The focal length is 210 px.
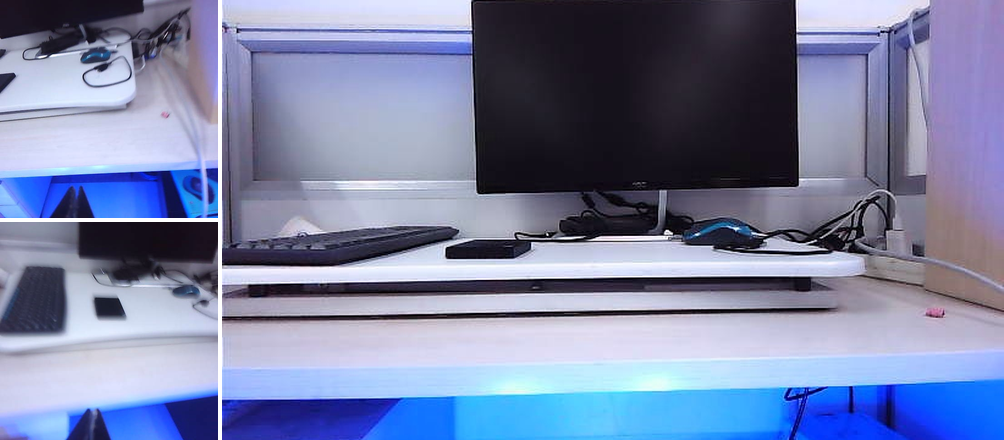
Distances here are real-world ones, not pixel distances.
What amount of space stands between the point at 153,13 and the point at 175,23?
0.353 ft

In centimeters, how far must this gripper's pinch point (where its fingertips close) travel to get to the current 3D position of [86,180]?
122.7

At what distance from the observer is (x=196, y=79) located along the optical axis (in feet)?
1.682

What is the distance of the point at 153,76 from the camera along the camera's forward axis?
64.0cm

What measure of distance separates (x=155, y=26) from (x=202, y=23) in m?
0.429

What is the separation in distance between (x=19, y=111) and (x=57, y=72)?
0.176 meters

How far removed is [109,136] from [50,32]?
600 mm

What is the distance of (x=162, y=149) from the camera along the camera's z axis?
40.8 centimetres

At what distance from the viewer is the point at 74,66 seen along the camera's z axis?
2.141ft

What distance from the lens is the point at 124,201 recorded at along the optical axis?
1.111 metres

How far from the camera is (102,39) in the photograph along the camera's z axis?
803 millimetres

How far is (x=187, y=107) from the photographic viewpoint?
495 mm

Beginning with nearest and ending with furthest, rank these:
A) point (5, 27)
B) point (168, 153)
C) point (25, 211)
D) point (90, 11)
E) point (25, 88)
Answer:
point (168, 153) < point (25, 88) < point (90, 11) < point (5, 27) < point (25, 211)

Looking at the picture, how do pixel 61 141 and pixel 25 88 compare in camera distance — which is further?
pixel 25 88

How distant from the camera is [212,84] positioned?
0.409 meters

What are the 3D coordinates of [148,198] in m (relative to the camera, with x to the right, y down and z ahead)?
(0.208, 0.472, 1.107)

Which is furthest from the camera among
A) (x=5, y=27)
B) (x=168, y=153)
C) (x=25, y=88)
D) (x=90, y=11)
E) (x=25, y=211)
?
(x=25, y=211)

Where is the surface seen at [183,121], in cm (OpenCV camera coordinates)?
(16.2, 2.8, 46.1)

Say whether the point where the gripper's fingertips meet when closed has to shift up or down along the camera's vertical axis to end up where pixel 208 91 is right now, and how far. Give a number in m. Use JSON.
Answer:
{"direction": "up", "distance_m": 0.071}

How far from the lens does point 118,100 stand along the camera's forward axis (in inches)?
18.46

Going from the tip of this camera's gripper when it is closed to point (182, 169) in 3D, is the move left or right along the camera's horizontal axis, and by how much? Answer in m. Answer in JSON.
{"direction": "right", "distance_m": 0.148}

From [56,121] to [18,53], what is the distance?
0.493m

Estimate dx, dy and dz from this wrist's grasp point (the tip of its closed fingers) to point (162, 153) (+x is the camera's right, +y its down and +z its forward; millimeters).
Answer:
(116, 48, 305)

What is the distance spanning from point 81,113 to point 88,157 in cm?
15.3

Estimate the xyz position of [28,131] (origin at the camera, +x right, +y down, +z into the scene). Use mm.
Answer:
(-206, 59, 517)

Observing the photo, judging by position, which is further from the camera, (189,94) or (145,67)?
(145,67)
